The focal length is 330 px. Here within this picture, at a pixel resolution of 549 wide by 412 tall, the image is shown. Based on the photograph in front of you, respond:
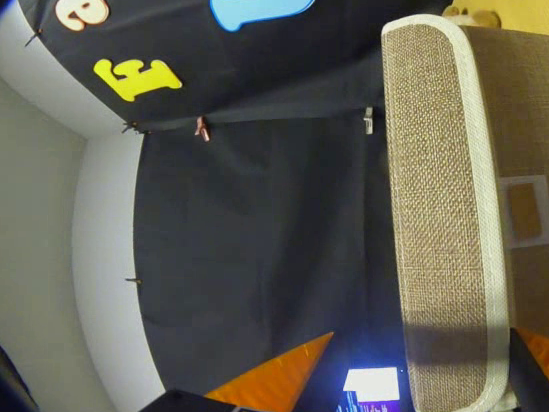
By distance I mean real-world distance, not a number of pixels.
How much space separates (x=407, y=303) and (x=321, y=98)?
47.87 inches

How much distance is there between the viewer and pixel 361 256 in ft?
3.507

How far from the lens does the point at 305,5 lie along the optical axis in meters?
0.750

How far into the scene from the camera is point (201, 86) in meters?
1.220

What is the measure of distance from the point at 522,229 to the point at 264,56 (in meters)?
1.074

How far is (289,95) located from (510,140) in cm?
119.5

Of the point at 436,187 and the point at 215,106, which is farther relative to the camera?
the point at 215,106

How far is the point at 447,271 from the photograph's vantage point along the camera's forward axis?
0.114 m

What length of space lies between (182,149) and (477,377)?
4.909 feet

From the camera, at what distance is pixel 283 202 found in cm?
121.3

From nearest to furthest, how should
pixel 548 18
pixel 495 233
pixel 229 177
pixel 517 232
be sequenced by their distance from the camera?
pixel 495 233 → pixel 517 232 → pixel 548 18 → pixel 229 177

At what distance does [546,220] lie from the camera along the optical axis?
0.399 feet

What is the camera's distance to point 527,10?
0.266 metres

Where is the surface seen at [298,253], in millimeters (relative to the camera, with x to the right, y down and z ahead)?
(79, 188, 1147)

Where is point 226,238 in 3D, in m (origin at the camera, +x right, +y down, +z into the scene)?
(-0.191, 0.137, 1.258)

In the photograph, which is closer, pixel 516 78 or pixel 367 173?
pixel 516 78

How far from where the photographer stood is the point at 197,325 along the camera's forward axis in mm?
1219

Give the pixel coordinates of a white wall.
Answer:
(26, 231)
